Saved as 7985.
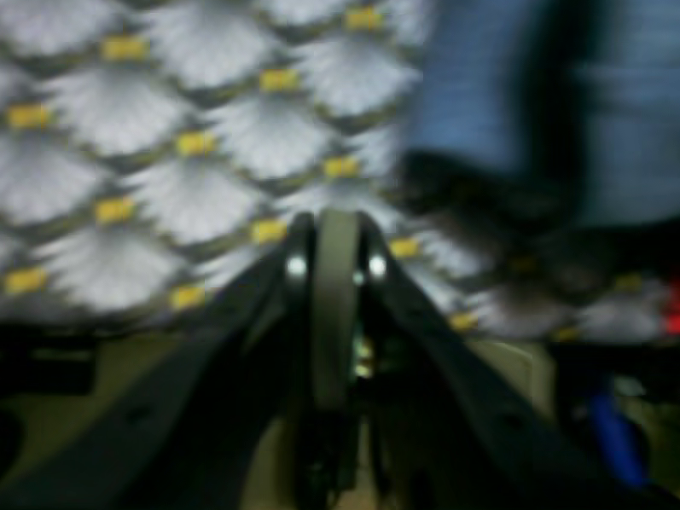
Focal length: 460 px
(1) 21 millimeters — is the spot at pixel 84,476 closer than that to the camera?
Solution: No.
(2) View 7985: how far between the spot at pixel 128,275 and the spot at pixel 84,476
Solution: About 71 millimeters.
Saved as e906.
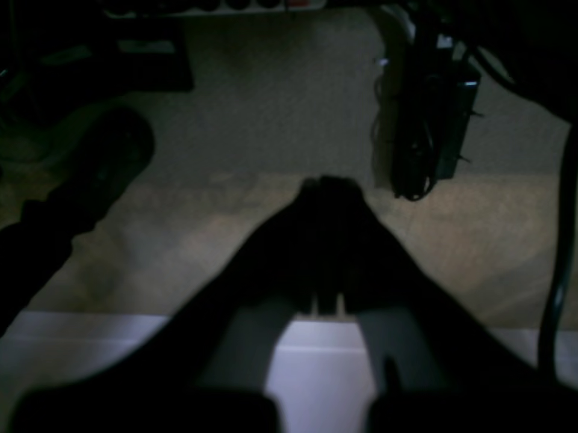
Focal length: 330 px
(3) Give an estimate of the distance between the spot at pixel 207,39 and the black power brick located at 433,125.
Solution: About 414 millimeters.
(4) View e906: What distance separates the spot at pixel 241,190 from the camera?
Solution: About 779 millimeters.
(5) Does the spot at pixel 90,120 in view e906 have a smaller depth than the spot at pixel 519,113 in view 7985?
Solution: No.
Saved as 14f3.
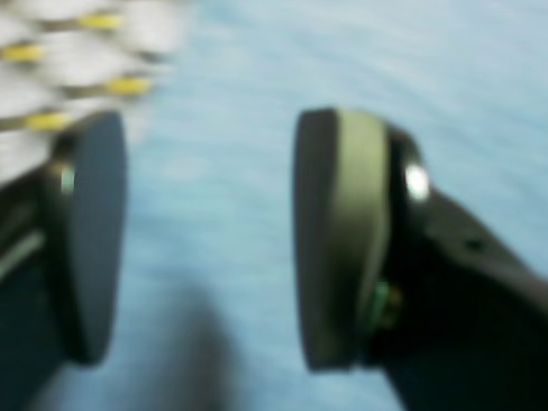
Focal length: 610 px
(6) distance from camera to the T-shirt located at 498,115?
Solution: About 195 millimeters.
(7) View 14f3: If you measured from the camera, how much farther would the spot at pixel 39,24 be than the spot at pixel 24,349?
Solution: About 111 millimeters.
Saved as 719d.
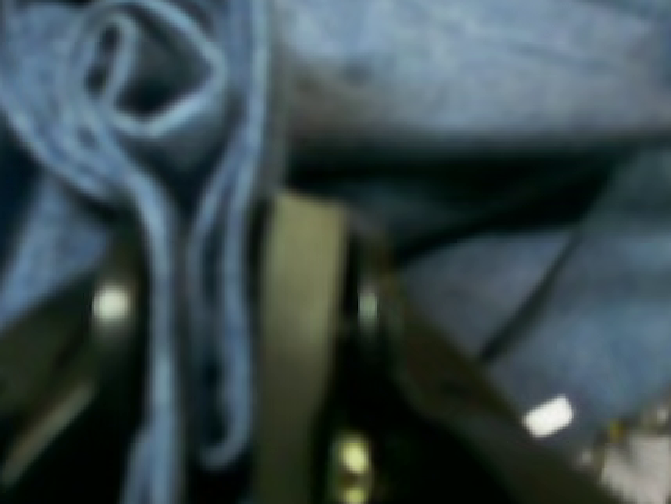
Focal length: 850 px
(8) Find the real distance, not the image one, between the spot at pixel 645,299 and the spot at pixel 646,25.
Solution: About 70 millimeters.
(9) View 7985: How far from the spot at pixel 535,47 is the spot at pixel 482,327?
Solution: About 73 millimeters.
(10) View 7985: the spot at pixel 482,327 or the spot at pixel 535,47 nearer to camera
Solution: The spot at pixel 535,47.
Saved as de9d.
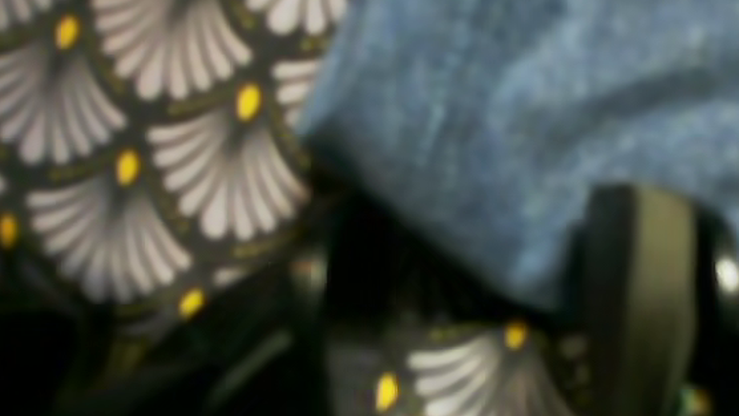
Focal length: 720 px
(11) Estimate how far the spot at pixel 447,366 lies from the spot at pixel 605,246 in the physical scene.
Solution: About 43 millimeters.
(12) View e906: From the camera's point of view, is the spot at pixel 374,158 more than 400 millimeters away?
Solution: Yes.
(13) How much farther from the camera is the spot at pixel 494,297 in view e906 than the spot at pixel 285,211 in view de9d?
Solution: 773 millimeters.
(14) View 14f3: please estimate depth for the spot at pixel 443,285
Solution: About 85 millimeters.
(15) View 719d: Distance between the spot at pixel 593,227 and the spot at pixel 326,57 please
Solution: About 88 millimeters.
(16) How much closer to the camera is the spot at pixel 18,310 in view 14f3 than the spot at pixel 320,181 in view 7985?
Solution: 38 millimeters.
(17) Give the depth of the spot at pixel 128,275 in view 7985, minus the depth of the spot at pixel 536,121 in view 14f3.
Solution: -81 millimeters.
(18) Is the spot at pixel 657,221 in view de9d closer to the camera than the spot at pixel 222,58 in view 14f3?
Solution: Yes.
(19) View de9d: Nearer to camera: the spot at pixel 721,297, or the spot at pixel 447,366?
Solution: The spot at pixel 721,297.
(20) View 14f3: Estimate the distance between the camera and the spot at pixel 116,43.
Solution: About 198 millimeters.
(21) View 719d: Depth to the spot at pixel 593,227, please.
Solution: About 236 millimeters.
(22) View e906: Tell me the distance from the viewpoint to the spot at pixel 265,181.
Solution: About 752 millimeters.
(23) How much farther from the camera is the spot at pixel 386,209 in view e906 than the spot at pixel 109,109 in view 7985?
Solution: 646 millimeters.
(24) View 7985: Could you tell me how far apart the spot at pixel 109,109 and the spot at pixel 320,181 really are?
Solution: About 54 millimeters.
